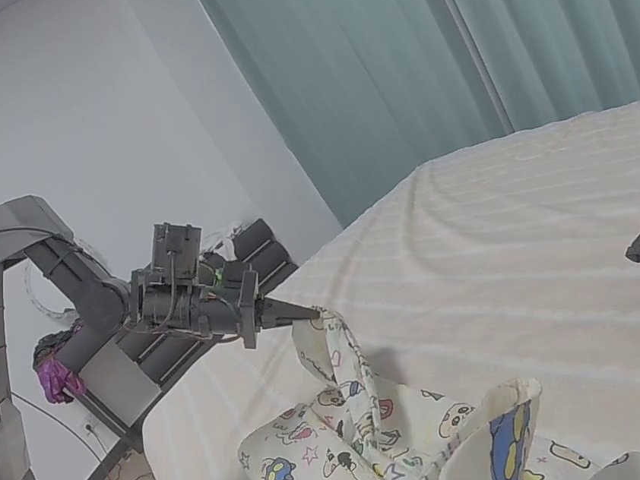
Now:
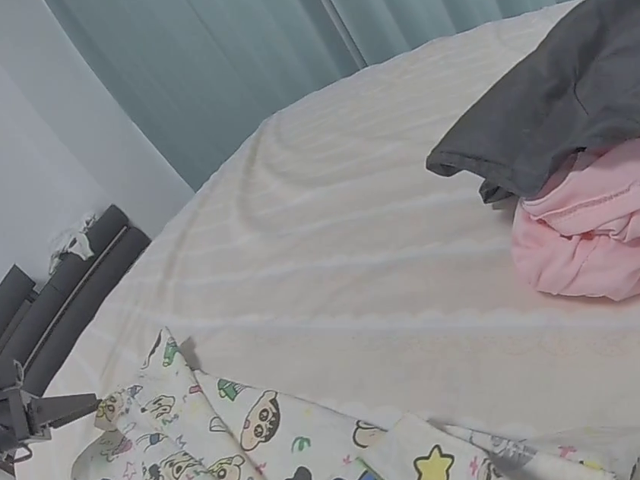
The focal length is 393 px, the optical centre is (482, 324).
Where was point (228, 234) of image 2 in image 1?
[398, 269]
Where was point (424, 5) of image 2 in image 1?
[569, 69]
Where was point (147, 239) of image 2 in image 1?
[291, 256]
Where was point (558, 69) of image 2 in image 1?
out of view
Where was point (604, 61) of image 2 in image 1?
out of view
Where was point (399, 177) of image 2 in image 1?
[571, 247]
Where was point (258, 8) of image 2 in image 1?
[418, 64]
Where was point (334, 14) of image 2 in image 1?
[488, 77]
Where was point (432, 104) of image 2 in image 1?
[592, 181]
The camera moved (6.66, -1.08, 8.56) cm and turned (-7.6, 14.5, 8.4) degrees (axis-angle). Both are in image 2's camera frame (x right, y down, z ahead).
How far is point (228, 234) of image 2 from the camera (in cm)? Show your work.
In image 1: (398, 269)
Lens distortion: too large to triangulate
Estimated depth ≈ 60.7 cm
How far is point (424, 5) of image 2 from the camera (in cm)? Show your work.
In image 1: (569, 69)
Lens distortion: too large to triangulate
Estimated depth ≈ 113.4 cm
